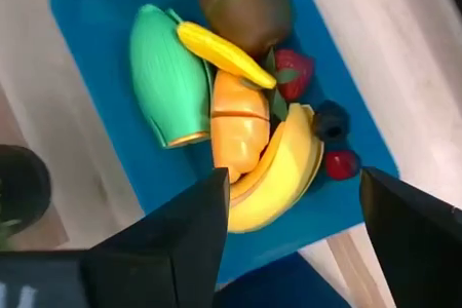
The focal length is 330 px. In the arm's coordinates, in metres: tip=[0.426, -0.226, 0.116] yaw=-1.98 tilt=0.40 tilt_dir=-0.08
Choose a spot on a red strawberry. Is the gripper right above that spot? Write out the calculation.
Red strawberry: pixel (294, 72)
Spot straight below the gripper: (306, 157)
Error right in the image ≈ -0.007 m
Error up in the image ≈ 0.051 m
Image right, in the arm's axes = (cos(yaw), sin(yaw)) = (cos(-1.98), sin(-1.98)) = (-0.398, -0.917)
Image up, in the arm's axes = (-sin(yaw), cos(yaw)) = (0.917, -0.398)
Move = error right × image right + error up × image up = -0.007 × (-0.398, -0.917) + 0.051 × (0.917, -0.398) = (0.050, -0.014) m
Goal = tip + move = (0.426, -0.226) + (0.050, -0.014) = (0.476, -0.240) m
Distance to move = √(0.050² + (-0.014)²) = 0.052 m
Lined up (within 0.02 m)? 0.052 ≥ 0.02, so no
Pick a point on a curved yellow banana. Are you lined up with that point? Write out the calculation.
Curved yellow banana: pixel (276, 180)
Spot straight below the gripper: (306, 157)
Error right in the image ≈ -0.017 m
Error up in the image ≈ -0.013 m
Image right, in the arm's axes = (cos(yaw), sin(yaw)) = (cos(-1.98), sin(-1.98)) = (-0.398, -0.917)
Image up, in the arm's axes = (-sin(yaw), cos(yaw)) = (0.917, -0.398)
Move = error right × image right + error up × image up = -0.017 × (-0.398, -0.917) + (-0.013) × (0.917, -0.398) = (-0.005, 0.021) m
Goal = tip + move = (0.426, -0.226) + (-0.005, 0.021) = (0.421, -0.205) m
Distance to move = √((-0.005)² + 0.021²) = 0.022 m
Lined up (within 0.02 m)? 0.022 ≥ 0.02, so no
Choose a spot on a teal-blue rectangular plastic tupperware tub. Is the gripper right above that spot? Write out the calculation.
Teal-blue rectangular plastic tupperware tub: pixel (97, 0)
Spot straight below the gripper: (306, 157)
Error right in the image ≈ -0.125 m
Error up in the image ≈ 0.094 m
Image right, in the arm's axes = (cos(yaw), sin(yaw)) = (cos(-1.98), sin(-1.98)) = (-0.398, -0.917)
Image up, in the arm's axes = (-sin(yaw), cos(yaw)) = (0.917, -0.398)
Move = error right × image right + error up × image up = -0.125 × (-0.398, -0.917) + 0.094 × (0.917, -0.398) = (0.136, 0.077) m
Goal = tip + move = (0.426, -0.226) + (0.136, 0.077) = (0.562, -0.149) m
Distance to move = √(0.136² + 0.077²) = 0.156 m
Lined up (within 0.02 m)? 0.156 ≥ 0.02, so no
